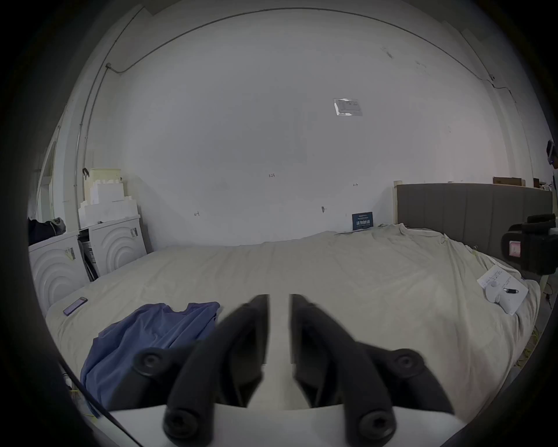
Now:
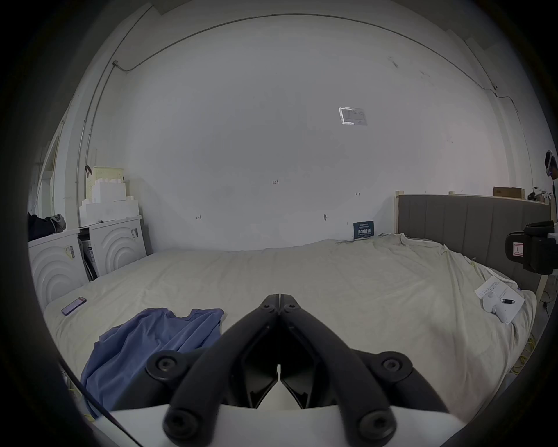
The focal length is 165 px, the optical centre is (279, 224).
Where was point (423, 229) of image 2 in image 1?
[423, 218]
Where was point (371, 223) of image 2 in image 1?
[370, 214]
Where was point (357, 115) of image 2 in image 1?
[352, 106]
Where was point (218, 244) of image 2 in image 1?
[217, 240]
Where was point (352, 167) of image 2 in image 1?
[348, 158]
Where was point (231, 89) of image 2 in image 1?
[225, 85]
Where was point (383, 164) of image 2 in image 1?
[380, 154]
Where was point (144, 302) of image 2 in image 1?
[143, 298]
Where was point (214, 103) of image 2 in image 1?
[208, 100]
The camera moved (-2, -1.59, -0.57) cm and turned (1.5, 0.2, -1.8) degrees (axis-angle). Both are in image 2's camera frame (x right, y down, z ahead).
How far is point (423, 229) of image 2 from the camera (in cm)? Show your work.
Same point in image 1: (423, 218)
Lens distortion: too large to triangulate
Depth ≈ 74.6 cm
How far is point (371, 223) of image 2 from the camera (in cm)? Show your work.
Same point in image 1: (370, 214)
Lens distortion: too large to triangulate
Depth ≈ 116.0 cm
